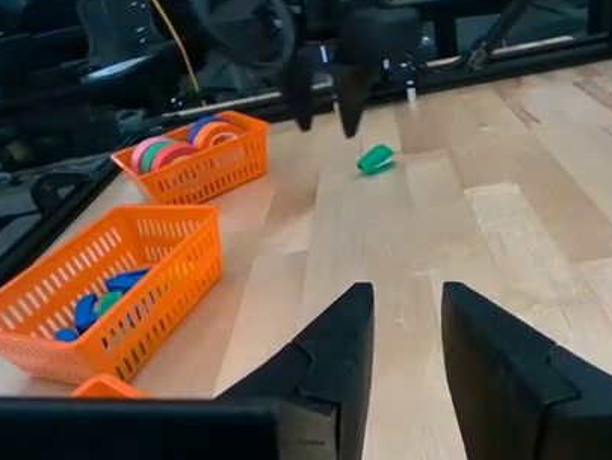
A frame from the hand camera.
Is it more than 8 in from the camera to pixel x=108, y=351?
yes
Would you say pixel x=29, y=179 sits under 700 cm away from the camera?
yes
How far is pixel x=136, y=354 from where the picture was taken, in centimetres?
It's 33.5 cm away.
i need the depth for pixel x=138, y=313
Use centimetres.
Approximately 32.8 cm.
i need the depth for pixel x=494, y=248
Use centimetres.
Pixel x=494, y=248 sits about 35.2 cm away.
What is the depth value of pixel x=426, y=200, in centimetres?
Estimated at 43.7 cm.
